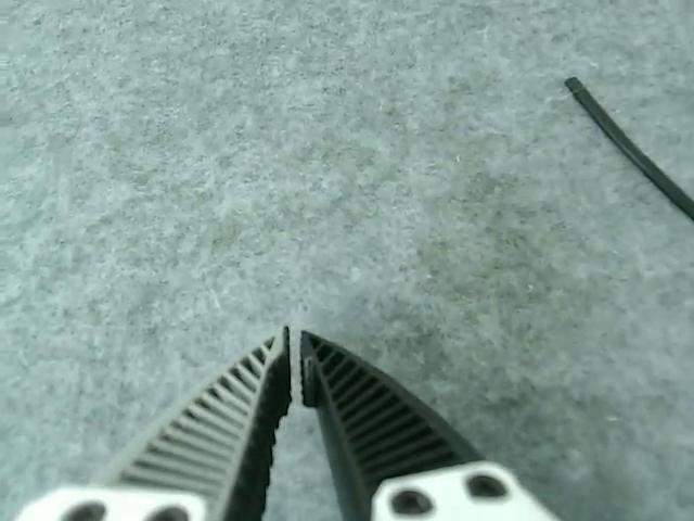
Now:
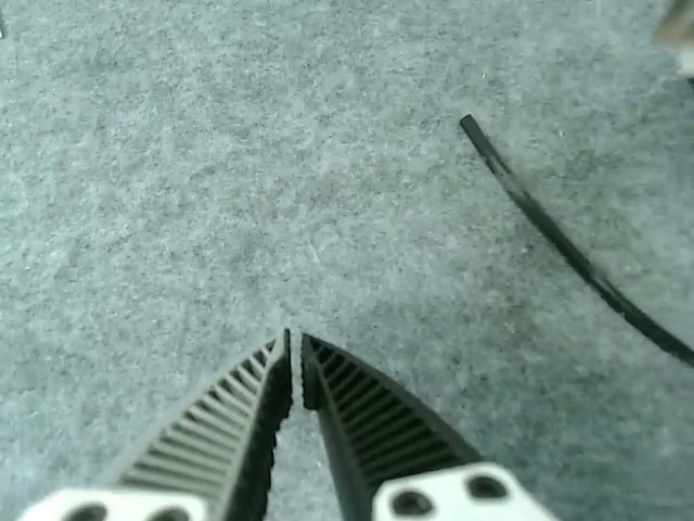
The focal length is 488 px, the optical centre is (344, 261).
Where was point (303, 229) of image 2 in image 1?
[203, 275]
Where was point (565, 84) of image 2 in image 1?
[456, 112]
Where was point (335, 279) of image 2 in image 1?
[238, 325]
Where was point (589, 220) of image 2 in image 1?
[487, 242]
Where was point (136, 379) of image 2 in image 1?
[25, 454]
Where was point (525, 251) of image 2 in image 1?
[427, 278]
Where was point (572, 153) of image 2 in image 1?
[466, 178]
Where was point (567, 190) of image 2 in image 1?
[465, 214]
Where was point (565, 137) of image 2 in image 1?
[459, 163]
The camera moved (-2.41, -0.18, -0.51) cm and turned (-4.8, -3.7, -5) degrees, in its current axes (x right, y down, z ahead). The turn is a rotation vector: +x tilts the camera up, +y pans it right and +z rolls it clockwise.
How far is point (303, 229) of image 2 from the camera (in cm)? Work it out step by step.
In image 1: (203, 275)
Lens distortion: small
With the camera's turn undone = (203, 275) rotated by (4.8, 3.7, 5) degrees = (237, 223)
Disparity in x = 237 − 303 = -66 px
Pixels from centre = 237 − 344 = -107 px
Depth = (focal length × move right − pixels from centre × move ahead) ÷ disparity = (488 × (-2.41) − (-107) × (-0.51)) ÷ (-66) = (-1176.08 − 54.57) ÷ (-66) = -1230.65 ÷ (-66) = 18.6 cm
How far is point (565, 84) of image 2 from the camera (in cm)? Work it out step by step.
In image 1: (456, 112)
Lens distortion: small
With the camera's turn undone = (456, 112) rotated by (4.8, 3.7, 5) degrees = (509, 75)
Disparity in x = 509 − 565 = -56 px
Pixels from centre = 509 − 344 = 165 px
Depth = (focal length × move right − pixels from centre × move ahead) ÷ disparity = (488 × (-2.41) − 165 × (-0.51)) ÷ (-56) = (-1176.08 − (-84.15)) ÷ (-56) = -1091.93 ÷ (-56) = 19.5 cm
